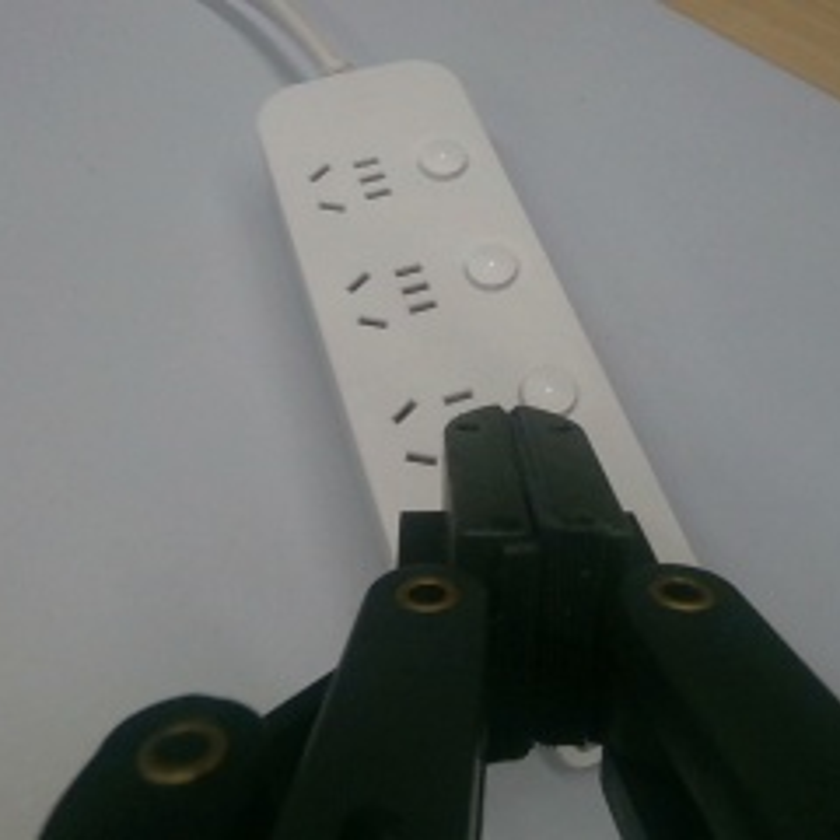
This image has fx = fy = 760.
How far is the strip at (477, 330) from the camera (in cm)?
20.9
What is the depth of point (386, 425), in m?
0.189
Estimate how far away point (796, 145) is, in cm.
27.4
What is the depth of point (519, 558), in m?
0.074
